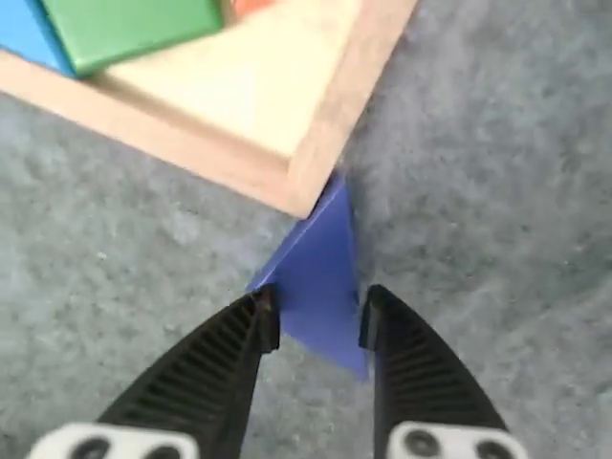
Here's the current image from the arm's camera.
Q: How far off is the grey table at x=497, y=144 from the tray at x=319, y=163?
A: 4.6 cm.
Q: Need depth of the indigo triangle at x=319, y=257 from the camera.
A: 11.8 cm.
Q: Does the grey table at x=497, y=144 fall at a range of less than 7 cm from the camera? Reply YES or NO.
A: NO.
